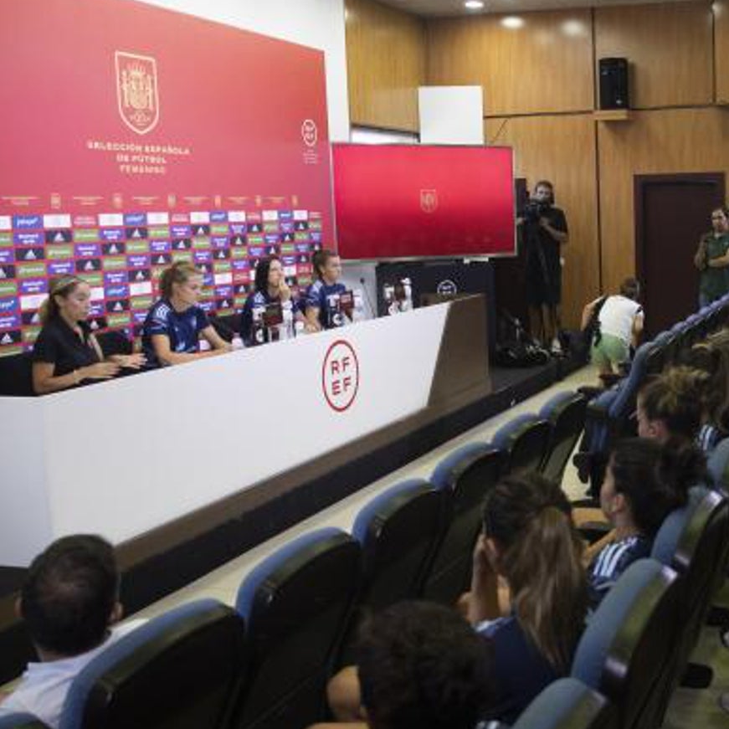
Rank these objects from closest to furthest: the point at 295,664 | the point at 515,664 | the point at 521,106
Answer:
the point at 515,664 → the point at 295,664 → the point at 521,106

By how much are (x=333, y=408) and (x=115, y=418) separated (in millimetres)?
2008

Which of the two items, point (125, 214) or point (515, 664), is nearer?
point (515, 664)

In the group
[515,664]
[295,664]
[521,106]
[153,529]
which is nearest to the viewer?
[515,664]

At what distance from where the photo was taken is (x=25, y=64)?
6.72 metres

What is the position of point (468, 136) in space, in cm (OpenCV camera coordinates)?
(113, -247, 1235)

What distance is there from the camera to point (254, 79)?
9.10 m

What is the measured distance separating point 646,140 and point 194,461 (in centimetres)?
899

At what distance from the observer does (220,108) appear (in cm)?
864

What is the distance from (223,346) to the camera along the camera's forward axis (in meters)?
6.50

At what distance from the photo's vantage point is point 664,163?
1281cm

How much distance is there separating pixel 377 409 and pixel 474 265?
3.54 meters

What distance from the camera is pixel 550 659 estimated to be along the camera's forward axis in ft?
7.06

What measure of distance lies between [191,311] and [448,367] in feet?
7.97

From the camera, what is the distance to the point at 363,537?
2.92m

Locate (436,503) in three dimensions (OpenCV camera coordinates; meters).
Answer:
(0.20, 0.39, 3.18)

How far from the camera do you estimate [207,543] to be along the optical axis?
5188mm

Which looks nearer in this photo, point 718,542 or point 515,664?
point 515,664

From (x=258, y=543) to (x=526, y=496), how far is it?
324cm

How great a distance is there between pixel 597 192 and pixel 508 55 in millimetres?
1861

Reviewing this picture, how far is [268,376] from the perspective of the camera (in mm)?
5941

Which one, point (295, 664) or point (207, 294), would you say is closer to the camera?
point (295, 664)

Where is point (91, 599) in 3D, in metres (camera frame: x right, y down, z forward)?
(-0.54, 0.46, 2.27)
